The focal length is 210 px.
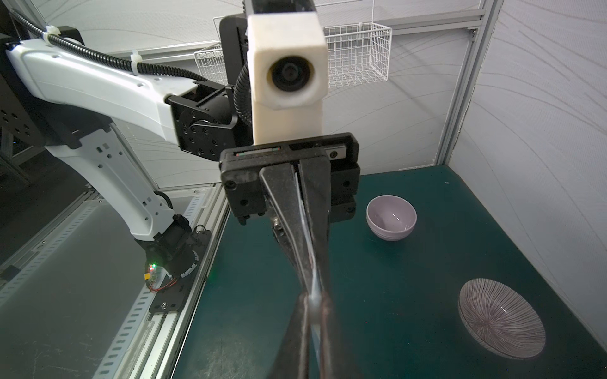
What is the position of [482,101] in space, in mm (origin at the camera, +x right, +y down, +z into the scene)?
(468, -212, 582)

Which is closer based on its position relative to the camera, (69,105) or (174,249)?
(69,105)

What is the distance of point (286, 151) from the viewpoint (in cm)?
14.2

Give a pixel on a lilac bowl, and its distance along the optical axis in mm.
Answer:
[390, 217], 576 mm

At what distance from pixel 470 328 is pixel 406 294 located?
113 millimetres

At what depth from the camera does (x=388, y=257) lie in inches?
20.11

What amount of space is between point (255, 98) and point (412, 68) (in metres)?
0.617

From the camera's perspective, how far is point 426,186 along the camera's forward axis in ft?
2.243

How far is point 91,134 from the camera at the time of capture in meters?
0.295

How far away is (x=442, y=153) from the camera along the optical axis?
2.392 feet

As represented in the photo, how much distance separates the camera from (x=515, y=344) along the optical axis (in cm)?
35.2

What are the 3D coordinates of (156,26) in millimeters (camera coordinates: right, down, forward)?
(-376, -358, 515)

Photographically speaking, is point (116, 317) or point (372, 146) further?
point (372, 146)

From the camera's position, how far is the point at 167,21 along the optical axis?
1.675 feet

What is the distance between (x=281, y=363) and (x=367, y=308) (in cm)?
43.1

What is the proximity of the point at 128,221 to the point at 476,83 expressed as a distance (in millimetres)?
882

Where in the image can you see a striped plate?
(500, 317)

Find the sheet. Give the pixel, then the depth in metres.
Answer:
[306, 236], 0.109 metres

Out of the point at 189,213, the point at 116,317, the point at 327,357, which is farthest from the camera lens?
the point at 189,213

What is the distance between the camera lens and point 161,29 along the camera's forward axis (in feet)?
1.700
